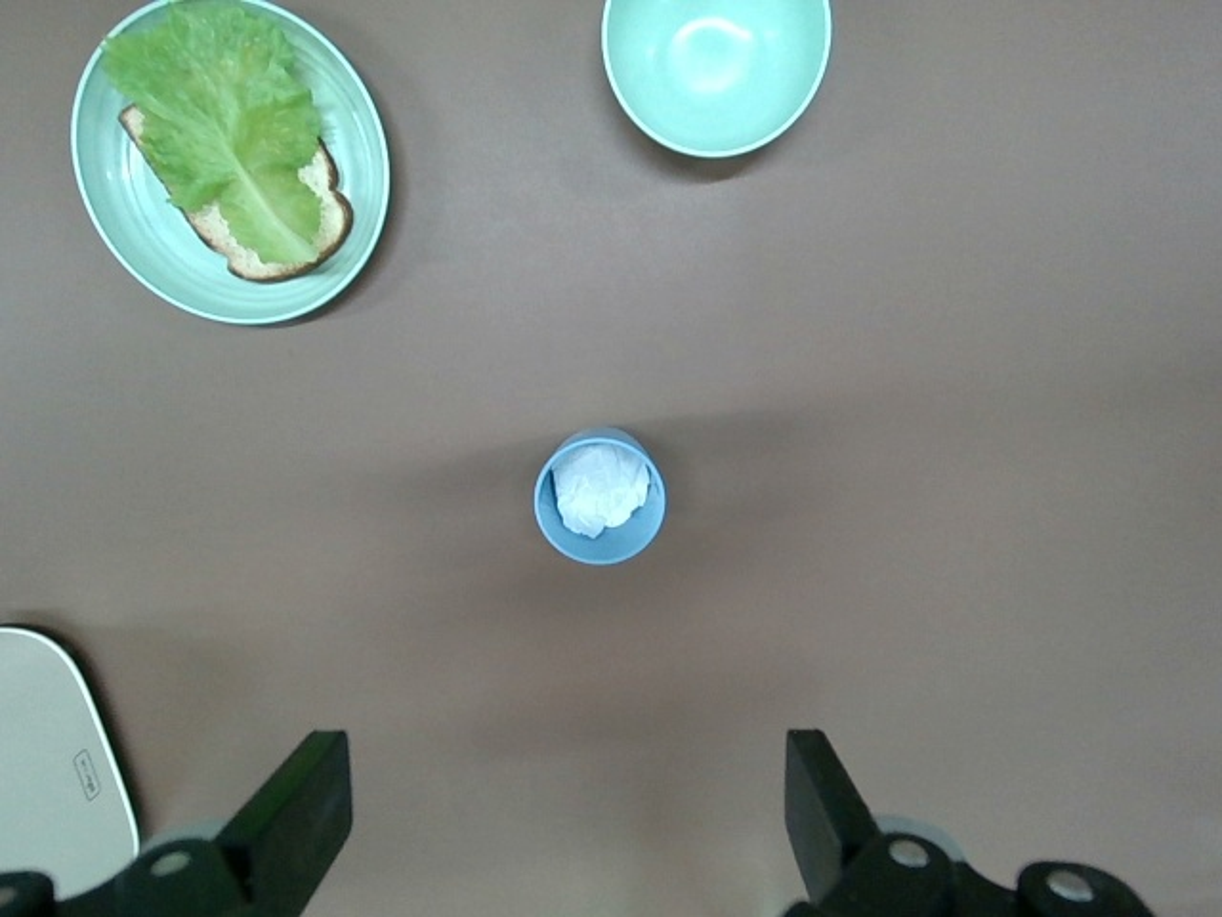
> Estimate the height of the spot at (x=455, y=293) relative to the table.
0 centimetres
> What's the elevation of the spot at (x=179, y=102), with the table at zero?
3 centimetres
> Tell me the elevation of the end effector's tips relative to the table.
38 centimetres
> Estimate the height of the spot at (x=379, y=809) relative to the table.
0 centimetres
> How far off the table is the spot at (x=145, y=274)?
2 centimetres
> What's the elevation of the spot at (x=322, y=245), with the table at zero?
2 centimetres
